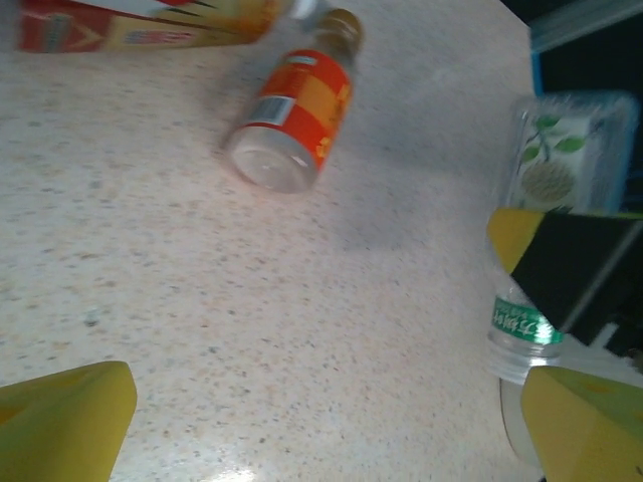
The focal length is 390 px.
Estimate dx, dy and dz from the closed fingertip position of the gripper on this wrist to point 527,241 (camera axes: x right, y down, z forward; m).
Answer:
(0.101, -0.034, 0.099)

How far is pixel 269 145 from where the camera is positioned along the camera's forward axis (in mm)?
219

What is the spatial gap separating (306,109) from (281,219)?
86mm

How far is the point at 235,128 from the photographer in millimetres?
269

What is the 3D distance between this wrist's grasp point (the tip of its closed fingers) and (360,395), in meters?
0.253

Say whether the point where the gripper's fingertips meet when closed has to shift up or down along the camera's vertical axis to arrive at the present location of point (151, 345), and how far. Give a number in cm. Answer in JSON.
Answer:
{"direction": "down", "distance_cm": 2.6}

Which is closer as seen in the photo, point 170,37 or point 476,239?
point 170,37

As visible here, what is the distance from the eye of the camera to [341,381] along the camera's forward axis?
1.026ft

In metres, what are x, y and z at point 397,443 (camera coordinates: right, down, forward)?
(0.068, 0.183, 0.350)

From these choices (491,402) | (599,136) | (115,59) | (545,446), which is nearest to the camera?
(545,446)

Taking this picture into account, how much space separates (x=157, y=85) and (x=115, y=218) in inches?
3.37

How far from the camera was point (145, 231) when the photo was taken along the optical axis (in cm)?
22.4

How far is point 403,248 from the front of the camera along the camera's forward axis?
380mm

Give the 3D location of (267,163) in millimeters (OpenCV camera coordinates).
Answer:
(-32, -46, 234)

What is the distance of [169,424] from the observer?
0.735 feet

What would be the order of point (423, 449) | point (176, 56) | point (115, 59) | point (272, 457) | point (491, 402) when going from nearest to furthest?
point (115, 59) < point (176, 56) < point (272, 457) < point (423, 449) < point (491, 402)

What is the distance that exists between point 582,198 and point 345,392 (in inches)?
8.59

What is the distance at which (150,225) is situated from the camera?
22.6 cm

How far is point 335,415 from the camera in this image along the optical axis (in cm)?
30.6

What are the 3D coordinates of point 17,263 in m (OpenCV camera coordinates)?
(-0.145, 0.011, 0.185)

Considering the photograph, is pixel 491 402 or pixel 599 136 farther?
pixel 491 402

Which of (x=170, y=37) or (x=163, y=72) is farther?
(x=163, y=72)

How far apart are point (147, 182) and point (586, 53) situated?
74.4 centimetres

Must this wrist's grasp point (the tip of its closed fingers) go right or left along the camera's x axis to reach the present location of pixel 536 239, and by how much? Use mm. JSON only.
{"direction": "right", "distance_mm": 103}

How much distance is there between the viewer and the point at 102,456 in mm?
83

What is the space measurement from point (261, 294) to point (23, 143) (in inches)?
6.23

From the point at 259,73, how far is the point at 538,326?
0.814 feet
